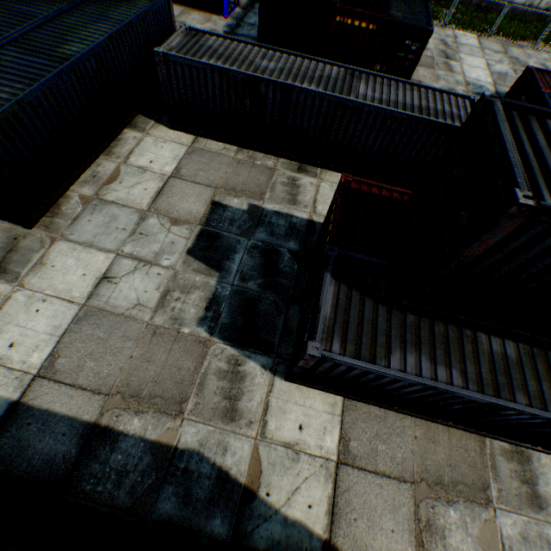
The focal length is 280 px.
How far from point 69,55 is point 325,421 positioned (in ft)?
46.8

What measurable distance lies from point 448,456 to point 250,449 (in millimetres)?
5158

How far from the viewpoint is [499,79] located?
759 inches

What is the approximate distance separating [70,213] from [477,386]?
12655mm

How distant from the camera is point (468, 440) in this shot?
24.4 feet

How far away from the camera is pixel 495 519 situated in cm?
662

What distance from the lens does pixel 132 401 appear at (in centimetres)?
700

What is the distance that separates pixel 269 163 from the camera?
39.9ft

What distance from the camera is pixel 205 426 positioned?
6910 mm

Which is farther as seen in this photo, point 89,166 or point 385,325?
point 89,166

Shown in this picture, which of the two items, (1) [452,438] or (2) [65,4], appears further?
(2) [65,4]

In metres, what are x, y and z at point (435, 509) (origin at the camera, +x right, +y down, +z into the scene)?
(3.82, 5.59, 6.59)

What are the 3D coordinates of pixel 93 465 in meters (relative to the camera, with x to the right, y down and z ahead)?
(-4.15, 4.33, 6.29)

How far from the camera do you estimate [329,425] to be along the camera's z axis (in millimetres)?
7230

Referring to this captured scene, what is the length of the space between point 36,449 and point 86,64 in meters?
11.8

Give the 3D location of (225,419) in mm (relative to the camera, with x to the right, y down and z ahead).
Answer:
(-1286, 3682, 7035)

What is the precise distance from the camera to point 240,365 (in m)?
7.74

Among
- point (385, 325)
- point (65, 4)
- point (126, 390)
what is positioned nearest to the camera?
point (385, 325)

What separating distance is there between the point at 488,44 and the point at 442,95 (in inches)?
772

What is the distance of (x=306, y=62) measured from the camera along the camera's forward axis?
436 inches

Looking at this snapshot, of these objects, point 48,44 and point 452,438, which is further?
point 48,44

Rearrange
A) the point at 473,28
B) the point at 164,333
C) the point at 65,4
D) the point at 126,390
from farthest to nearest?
the point at 473,28
the point at 65,4
the point at 164,333
the point at 126,390

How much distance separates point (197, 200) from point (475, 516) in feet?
40.5
